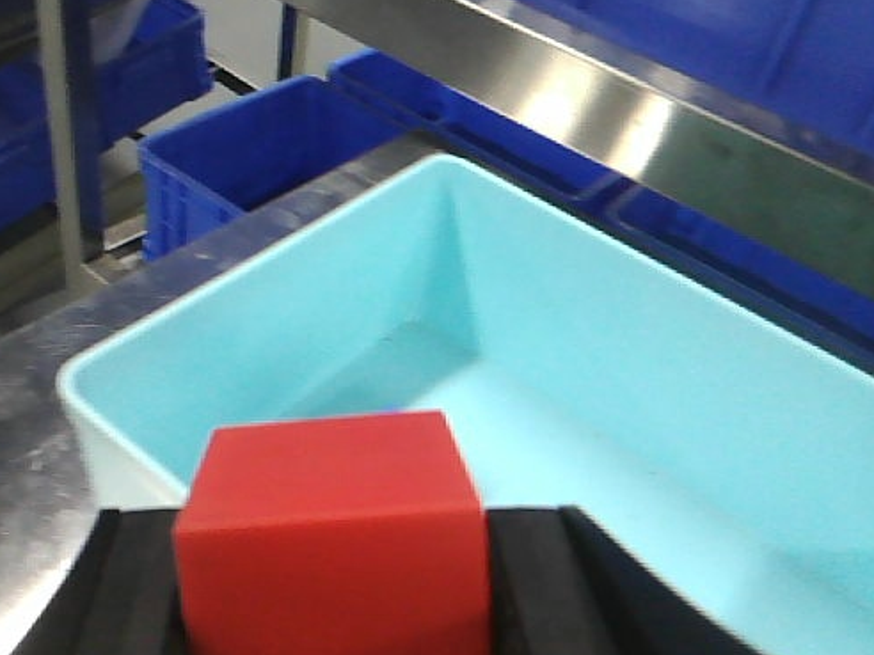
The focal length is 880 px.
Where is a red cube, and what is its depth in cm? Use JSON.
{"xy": [329, 536], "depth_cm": 9.2}
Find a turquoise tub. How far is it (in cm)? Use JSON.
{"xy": [597, 384], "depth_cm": 42.7}
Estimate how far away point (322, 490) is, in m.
0.098
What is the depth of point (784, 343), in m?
0.355
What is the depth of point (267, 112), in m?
1.114
